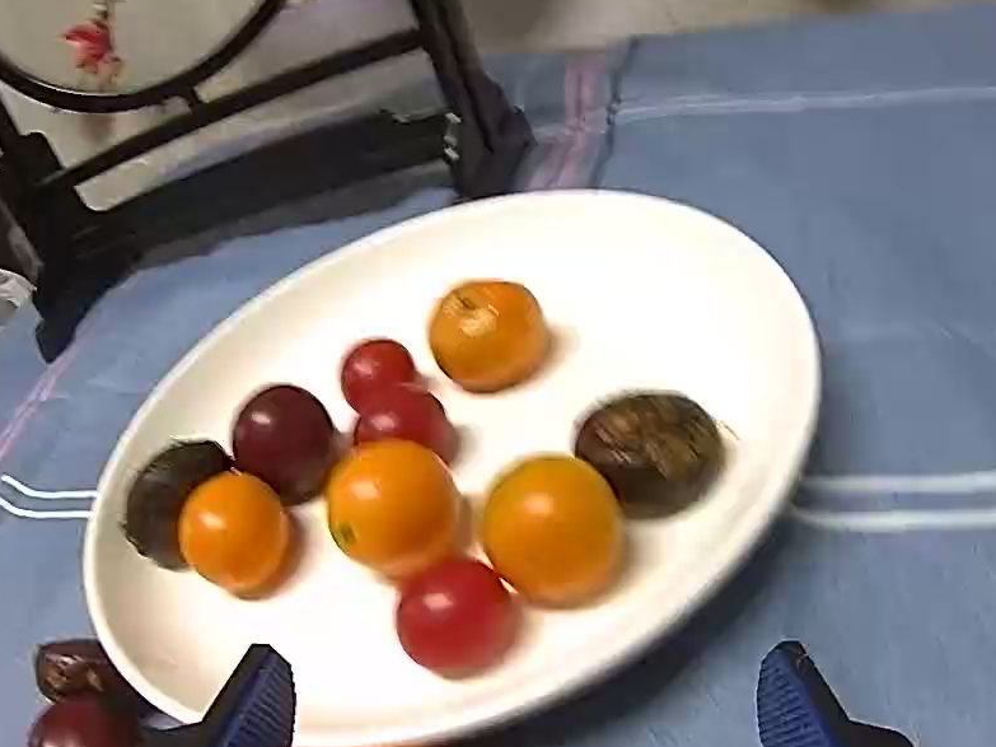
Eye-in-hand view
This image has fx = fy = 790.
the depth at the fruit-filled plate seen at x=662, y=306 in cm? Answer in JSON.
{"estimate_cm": 28.2}
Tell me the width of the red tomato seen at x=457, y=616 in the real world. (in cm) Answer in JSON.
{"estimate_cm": 3.0}
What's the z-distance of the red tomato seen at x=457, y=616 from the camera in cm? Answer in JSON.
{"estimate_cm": 18.8}
